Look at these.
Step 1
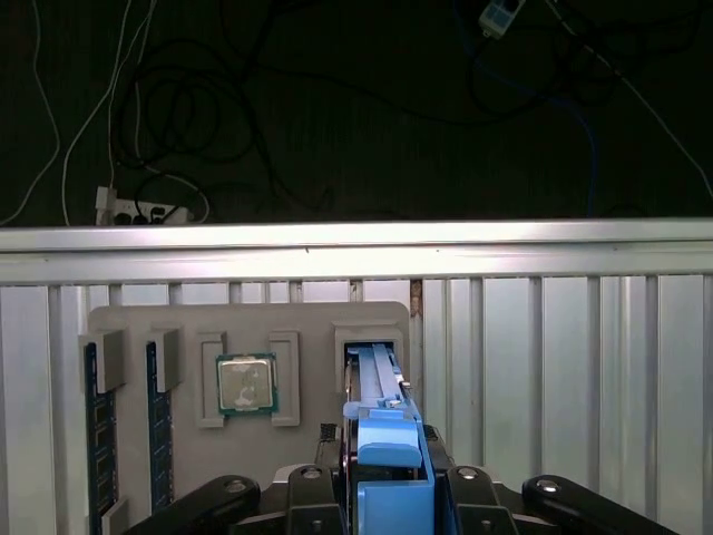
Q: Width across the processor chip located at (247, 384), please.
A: About 3.5 cm.
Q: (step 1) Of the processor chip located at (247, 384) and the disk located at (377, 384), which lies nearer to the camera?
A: The disk.
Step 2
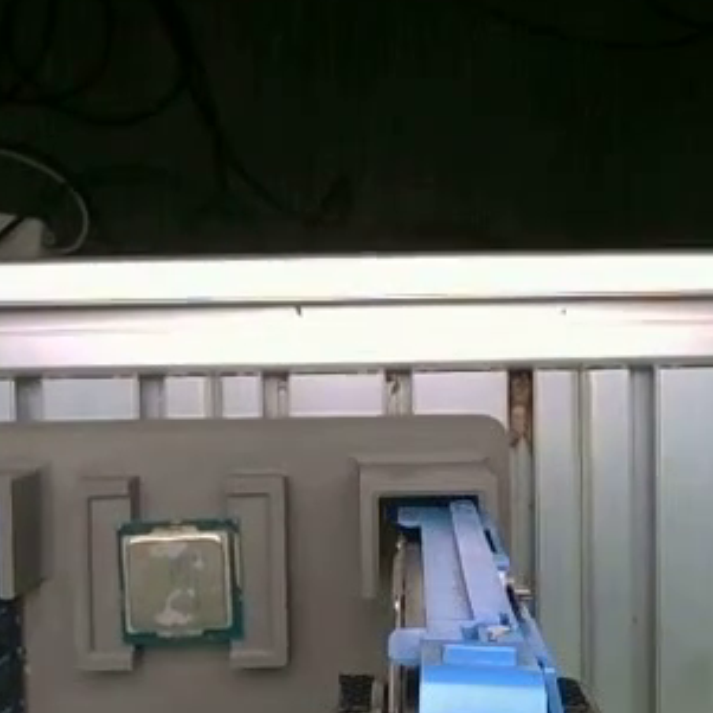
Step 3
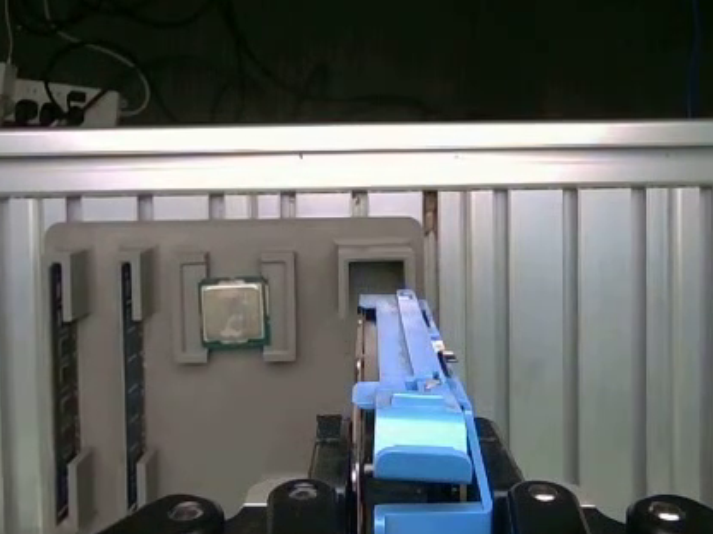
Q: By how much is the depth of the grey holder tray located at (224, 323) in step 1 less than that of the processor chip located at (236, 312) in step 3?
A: 7.8 cm.
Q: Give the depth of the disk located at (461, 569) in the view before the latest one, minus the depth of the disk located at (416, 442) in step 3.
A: 8.5 cm.
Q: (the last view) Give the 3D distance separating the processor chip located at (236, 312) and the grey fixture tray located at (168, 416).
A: About 7.3 cm.
